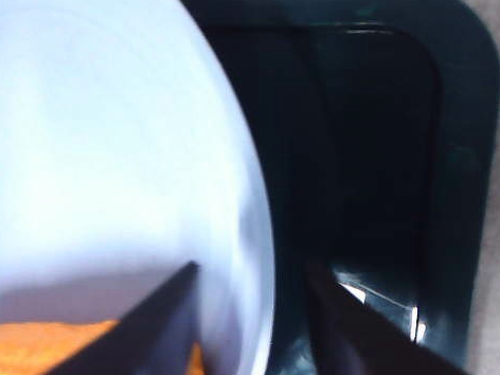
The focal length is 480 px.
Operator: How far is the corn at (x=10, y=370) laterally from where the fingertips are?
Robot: Left 6.8cm
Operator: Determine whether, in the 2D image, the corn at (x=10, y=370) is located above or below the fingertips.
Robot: Below
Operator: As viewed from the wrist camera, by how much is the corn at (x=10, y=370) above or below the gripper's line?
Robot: Down 3.0cm
